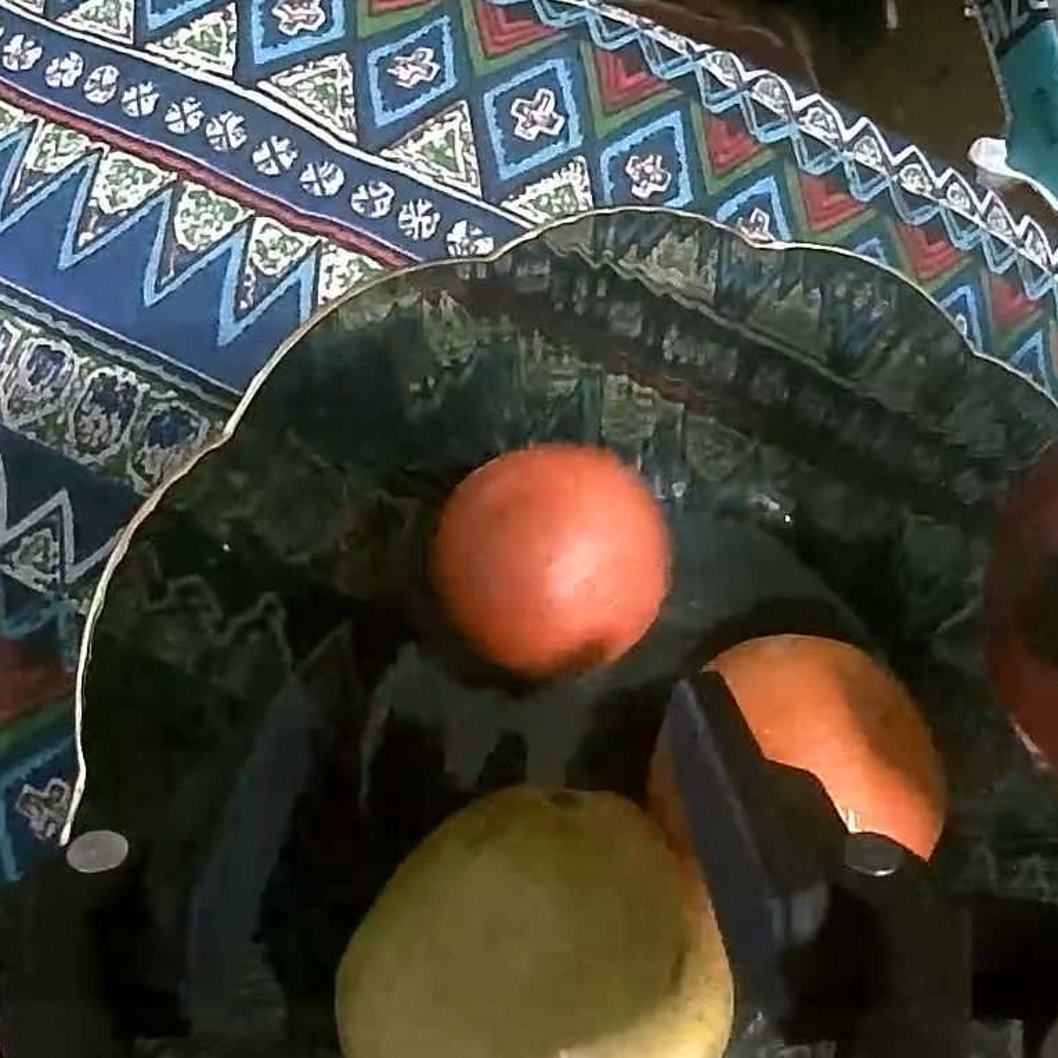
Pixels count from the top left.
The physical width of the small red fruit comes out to 44 millimetres.
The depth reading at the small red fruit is 144 millimetres.
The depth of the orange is 132 millimetres.
